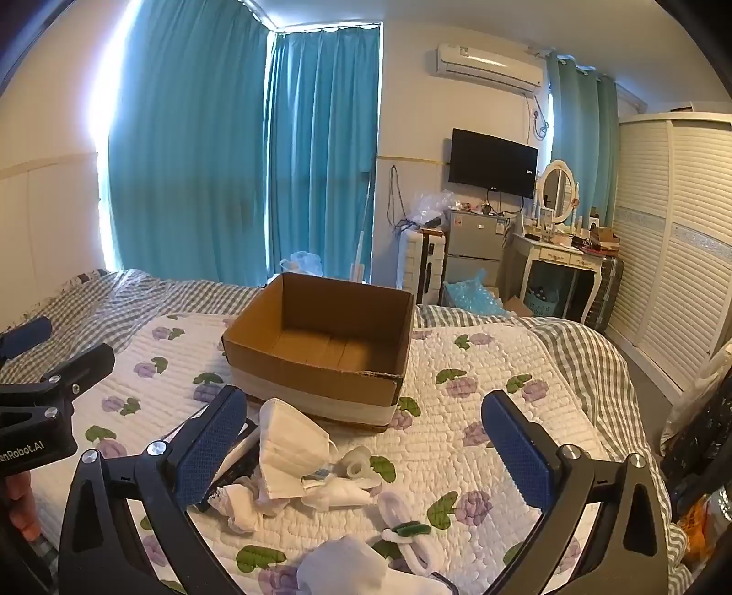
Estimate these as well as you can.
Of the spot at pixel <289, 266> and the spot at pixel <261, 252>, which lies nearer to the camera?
the spot at pixel <289, 266>

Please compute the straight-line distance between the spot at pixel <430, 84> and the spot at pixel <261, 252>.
190cm

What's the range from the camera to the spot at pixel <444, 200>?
181cm

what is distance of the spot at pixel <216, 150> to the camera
133cm

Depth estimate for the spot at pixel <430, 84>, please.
160cm

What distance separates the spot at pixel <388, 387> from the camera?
28cm

